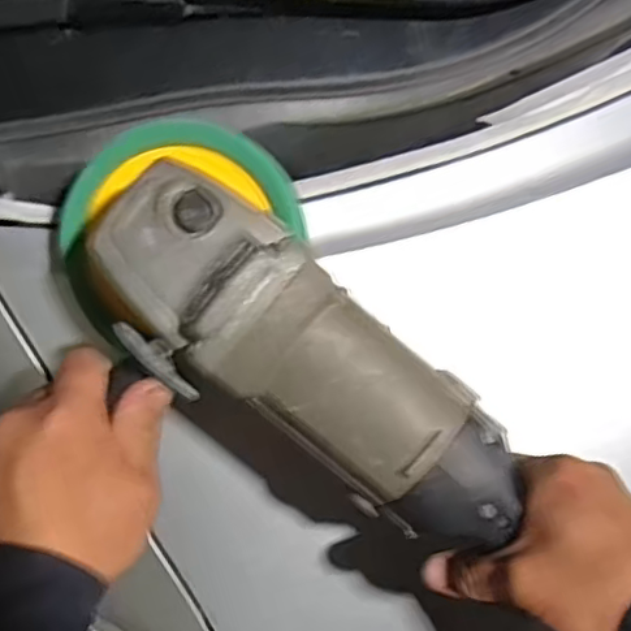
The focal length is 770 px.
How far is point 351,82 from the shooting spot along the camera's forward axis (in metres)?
0.585

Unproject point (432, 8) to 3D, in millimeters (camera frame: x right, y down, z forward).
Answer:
(80, -206, 573)

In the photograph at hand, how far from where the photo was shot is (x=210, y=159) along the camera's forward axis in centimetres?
48.4

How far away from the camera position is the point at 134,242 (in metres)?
0.402

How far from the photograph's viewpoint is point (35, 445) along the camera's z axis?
0.356m

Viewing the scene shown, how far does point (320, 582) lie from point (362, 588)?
3.1 centimetres

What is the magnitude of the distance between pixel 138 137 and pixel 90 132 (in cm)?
8.1

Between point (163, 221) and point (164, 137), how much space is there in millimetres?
103

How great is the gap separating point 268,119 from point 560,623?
390 mm

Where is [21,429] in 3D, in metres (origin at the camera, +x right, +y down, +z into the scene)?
(-0.141, 0.056, 0.362)

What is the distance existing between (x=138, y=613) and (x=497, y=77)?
0.474 m

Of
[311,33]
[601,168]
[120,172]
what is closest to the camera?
[120,172]

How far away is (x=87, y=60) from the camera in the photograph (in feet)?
1.829

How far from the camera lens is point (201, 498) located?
51.5cm

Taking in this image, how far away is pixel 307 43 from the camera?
22.73 inches

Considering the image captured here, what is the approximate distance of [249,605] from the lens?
1.746ft

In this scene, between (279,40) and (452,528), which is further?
(279,40)

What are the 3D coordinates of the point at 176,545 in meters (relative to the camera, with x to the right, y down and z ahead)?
(-0.098, 0.162, 0.520)

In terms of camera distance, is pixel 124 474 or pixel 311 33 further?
pixel 311 33

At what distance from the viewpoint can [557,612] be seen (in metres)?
0.365

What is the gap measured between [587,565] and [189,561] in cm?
27.9

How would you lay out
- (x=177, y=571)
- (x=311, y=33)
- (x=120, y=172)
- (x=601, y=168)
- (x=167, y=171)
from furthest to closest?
(x=601, y=168) → (x=311, y=33) → (x=177, y=571) → (x=120, y=172) → (x=167, y=171)
